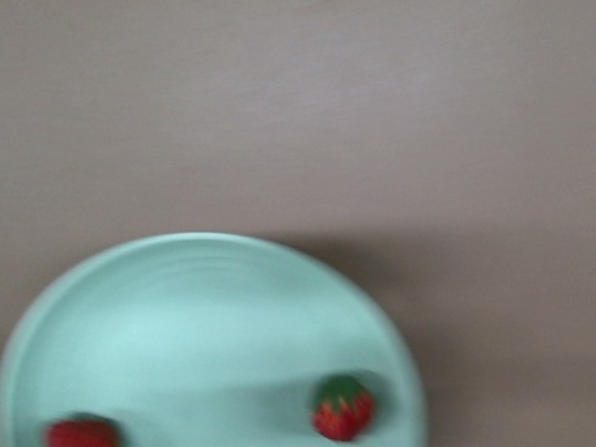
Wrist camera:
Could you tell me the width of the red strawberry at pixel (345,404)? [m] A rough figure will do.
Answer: 0.03 m
